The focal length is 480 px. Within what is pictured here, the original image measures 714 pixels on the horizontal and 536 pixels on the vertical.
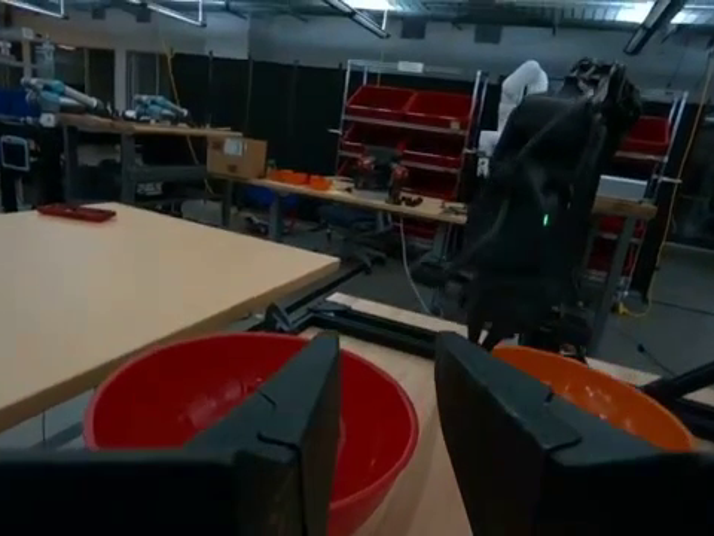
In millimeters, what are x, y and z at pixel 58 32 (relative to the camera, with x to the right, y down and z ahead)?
(-3031, -2396, 4838)

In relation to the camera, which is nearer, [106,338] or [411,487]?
[411,487]

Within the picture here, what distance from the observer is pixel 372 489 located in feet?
1.050

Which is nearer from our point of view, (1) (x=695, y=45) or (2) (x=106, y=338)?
(2) (x=106, y=338)

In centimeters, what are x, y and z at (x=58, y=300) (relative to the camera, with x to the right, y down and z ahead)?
(-44.7, 4.8, 71.2)

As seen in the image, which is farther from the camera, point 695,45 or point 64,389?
point 695,45

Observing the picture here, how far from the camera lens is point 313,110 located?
5.364 metres

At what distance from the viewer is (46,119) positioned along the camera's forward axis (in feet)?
11.446

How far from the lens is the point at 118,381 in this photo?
0.403 meters

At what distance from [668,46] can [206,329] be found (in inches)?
225.16

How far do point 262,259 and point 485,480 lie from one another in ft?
3.331

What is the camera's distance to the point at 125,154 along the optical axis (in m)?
3.686

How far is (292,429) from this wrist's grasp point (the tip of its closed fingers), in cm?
5.0

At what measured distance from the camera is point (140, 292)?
2.559 ft

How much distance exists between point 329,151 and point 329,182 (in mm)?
1904

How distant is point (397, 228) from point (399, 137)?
1.501m

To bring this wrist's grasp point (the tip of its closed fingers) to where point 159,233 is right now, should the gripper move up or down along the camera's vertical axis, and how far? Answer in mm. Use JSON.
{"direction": "up", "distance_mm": 107}

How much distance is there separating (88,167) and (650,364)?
4179 millimetres

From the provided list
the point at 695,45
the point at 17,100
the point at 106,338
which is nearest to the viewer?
the point at 106,338

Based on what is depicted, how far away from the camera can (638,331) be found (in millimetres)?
3527

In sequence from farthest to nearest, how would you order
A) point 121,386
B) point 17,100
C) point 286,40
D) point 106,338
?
point 286,40, point 17,100, point 106,338, point 121,386

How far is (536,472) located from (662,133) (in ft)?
14.453

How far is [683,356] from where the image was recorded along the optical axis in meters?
3.170

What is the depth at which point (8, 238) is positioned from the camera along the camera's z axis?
971mm

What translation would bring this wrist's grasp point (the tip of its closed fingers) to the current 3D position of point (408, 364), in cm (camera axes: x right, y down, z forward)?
(7.1, 13.0, 64.3)

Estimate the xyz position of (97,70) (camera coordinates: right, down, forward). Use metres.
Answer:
(-2.700, -2.050, 4.961)

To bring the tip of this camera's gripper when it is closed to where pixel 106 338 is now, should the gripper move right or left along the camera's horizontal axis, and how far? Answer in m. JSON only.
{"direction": "left", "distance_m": 0.332}
